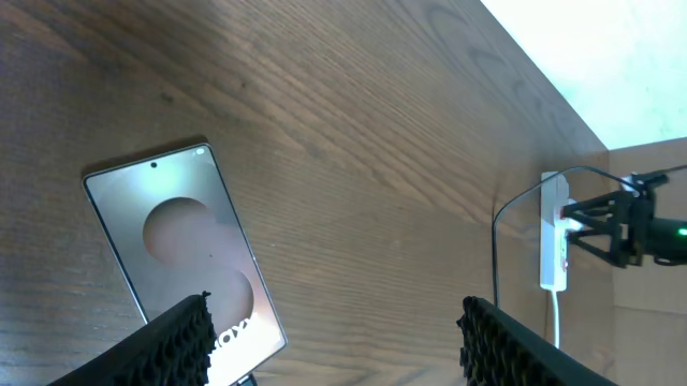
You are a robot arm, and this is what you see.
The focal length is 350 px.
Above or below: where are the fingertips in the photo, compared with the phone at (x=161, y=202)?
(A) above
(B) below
(B) below
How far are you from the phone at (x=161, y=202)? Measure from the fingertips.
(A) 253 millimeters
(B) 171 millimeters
(B) 171 millimeters
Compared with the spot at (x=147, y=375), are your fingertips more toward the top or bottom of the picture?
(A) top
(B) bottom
(A) top
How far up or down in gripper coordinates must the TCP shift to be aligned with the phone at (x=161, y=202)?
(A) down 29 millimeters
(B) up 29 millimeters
(A) down 29 millimeters
